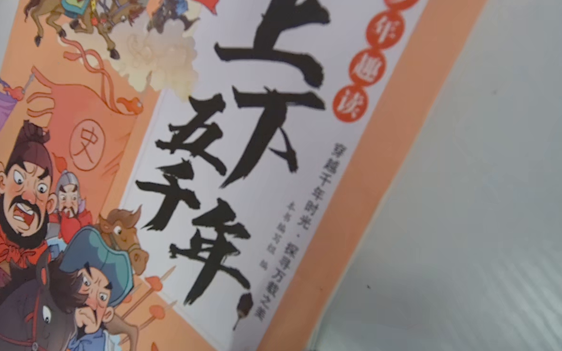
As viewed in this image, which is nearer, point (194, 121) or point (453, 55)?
point (453, 55)

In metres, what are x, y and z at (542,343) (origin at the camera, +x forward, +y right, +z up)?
(0.084, 0.067, -0.040)

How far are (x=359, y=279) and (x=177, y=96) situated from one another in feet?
0.28

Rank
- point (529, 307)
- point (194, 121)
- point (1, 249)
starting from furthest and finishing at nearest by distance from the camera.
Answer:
point (1, 249)
point (194, 121)
point (529, 307)

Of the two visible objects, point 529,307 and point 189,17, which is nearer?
point 529,307

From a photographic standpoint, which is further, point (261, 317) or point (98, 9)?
point (98, 9)

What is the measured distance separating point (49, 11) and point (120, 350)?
0.14m

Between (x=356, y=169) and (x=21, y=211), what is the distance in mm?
151

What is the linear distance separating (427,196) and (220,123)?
66 millimetres

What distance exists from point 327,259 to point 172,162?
6.2 centimetres

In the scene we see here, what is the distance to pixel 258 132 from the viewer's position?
0.10 metres

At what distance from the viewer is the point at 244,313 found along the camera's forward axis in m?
0.10

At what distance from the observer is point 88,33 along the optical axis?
0.417 feet

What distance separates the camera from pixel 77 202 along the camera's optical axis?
0.420 feet

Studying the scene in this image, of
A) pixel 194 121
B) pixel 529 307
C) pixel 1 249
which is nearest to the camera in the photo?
pixel 529 307

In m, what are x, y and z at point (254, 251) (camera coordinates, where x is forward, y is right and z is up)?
(0.101, -0.009, -0.023)

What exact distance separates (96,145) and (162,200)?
0.128 feet

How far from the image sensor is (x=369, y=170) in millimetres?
92

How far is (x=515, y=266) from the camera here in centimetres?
8.6

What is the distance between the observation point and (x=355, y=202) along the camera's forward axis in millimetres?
93

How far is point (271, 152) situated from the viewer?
0.326ft

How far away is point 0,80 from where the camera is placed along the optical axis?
0.15m

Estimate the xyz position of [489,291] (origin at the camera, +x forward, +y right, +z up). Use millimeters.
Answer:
(88, 56, -29)
